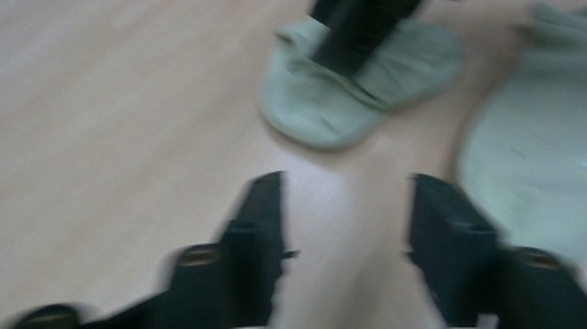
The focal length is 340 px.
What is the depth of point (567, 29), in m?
0.205
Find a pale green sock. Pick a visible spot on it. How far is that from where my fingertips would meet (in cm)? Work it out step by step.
Where the fingertips would meet: pixel (345, 212), depth ≈ 11.4 cm
Pale green sock: pixel (325, 108), depth ≈ 19.5 cm
Ahead = object depth - fingertip depth = 19.5 - 11.4 = 8.1 cm
Right of the fingertips ≈ -0.5 cm
Down from the fingertips ≈ -5.4 cm
Total distance = √(ahead² + right² + down²) = √(8.1² + (-0.5)² + (-5.4)²) = 9.7 cm
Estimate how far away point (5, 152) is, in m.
0.207
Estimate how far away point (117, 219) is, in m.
0.173
